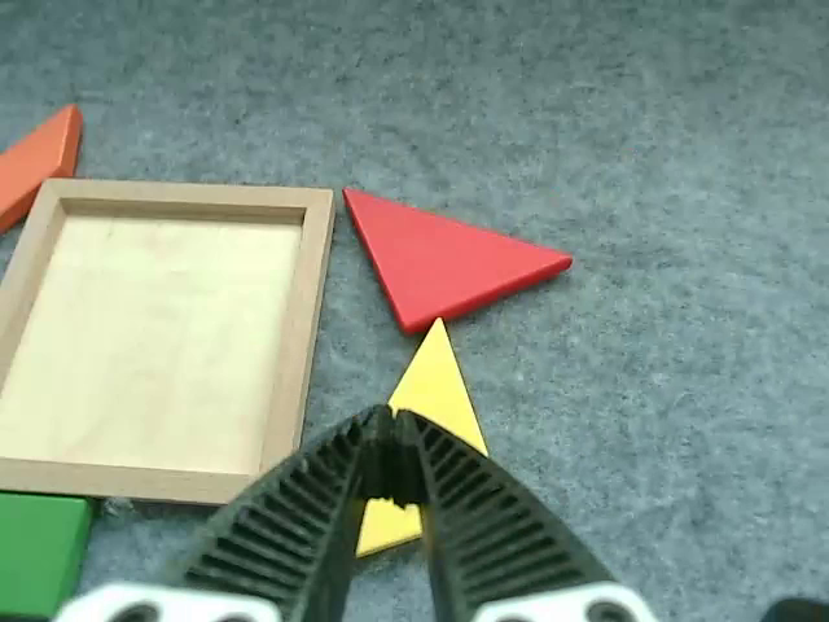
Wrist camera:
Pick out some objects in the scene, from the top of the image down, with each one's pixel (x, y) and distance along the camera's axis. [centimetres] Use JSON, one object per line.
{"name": "orange block", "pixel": [51, 150], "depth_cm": 24.4}
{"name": "red triangle block", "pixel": [429, 267], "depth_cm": 21.5}
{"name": "wooden square tray", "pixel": [157, 340], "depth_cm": 21.5}
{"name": "yellow triangle block", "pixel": [433, 386], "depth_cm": 19.7}
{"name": "green block", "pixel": [43, 539], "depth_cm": 18.2}

